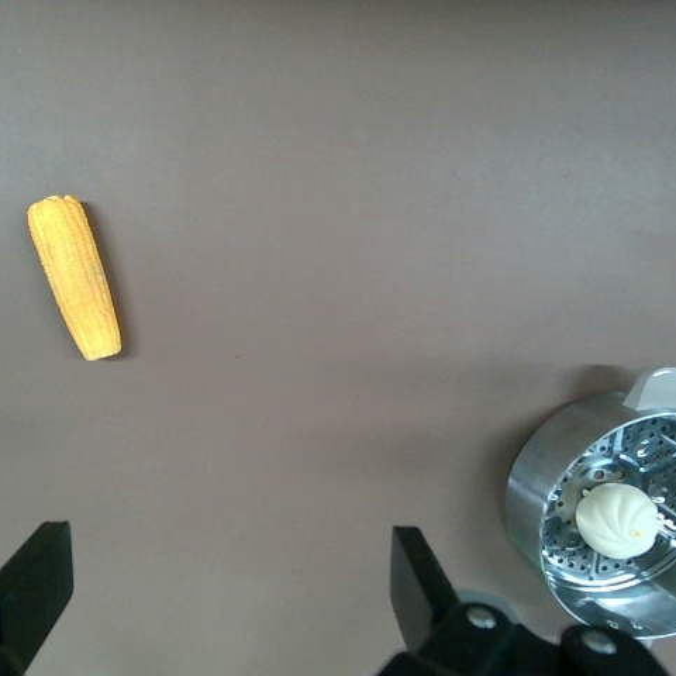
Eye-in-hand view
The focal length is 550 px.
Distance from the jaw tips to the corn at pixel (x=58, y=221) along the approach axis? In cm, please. 34.1
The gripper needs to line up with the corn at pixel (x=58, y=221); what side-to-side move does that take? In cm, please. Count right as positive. -17.8
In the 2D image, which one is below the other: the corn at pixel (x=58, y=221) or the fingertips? the fingertips
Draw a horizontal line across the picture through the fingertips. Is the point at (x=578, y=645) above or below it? below
